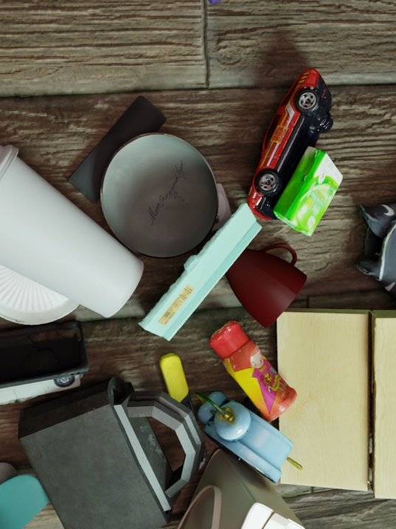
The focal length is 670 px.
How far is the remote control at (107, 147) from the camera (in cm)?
83.4
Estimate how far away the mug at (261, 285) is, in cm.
87.4
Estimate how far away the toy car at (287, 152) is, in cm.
84.8
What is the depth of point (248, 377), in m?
0.857
